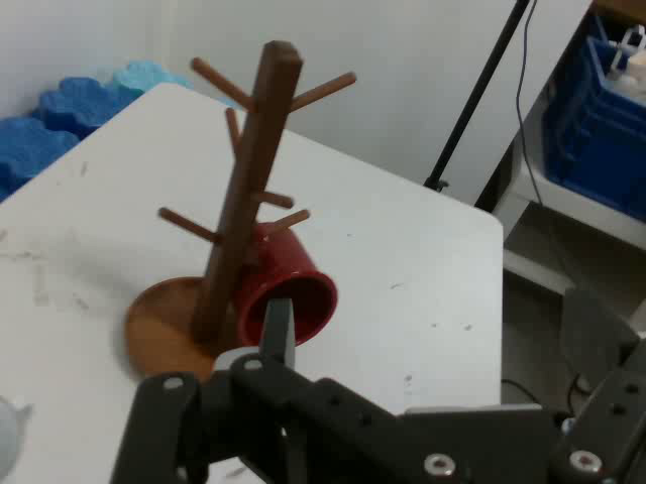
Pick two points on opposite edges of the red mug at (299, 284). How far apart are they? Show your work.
True size ≈ 8.7 cm
Edge pixels: (237, 284), (334, 284)
Size in pixels = 334 - 237 = 97 px
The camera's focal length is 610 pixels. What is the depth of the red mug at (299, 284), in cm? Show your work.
Depth = focal length * true size / size in pixels = 610 * 8.7 / 97 = 54.7 cm
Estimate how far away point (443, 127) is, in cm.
134.9
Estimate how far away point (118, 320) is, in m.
0.597
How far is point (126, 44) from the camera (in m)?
1.137
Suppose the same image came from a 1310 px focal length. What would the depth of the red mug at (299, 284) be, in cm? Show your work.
Depth = focal length * true size / size in pixels = 1310 * 8.7 / 97 = 117.5 cm
